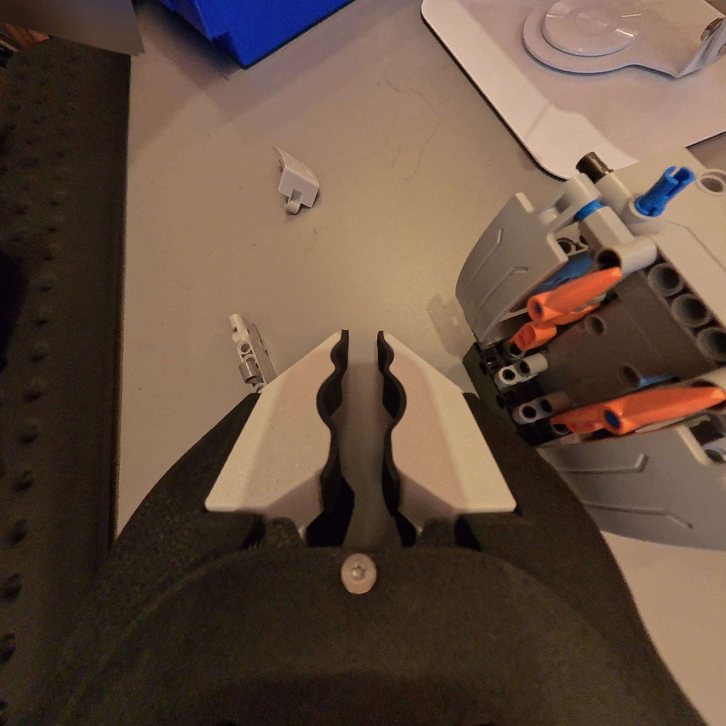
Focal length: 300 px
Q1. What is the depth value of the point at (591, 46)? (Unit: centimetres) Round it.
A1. Approximately 20 cm.

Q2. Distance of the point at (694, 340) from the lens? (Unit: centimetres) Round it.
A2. Close to 6 cm.

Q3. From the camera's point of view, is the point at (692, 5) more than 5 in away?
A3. Yes.

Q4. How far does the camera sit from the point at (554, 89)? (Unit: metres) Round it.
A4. 0.20 m from the camera.

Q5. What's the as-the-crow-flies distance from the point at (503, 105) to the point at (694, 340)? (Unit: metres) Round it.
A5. Straight line: 0.22 m.

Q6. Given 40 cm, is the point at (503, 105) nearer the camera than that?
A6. Yes.

